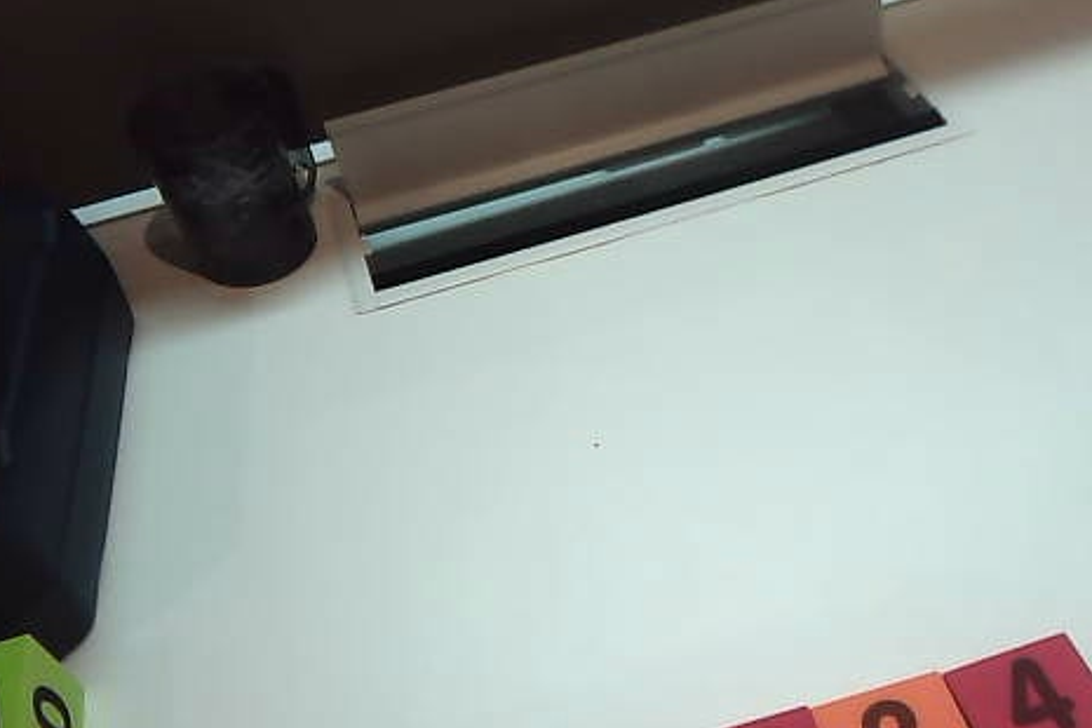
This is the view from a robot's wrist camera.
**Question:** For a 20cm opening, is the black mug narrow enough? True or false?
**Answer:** true

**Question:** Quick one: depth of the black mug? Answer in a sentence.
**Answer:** Relative to the camera, the black mug sits at a depth of 59cm.

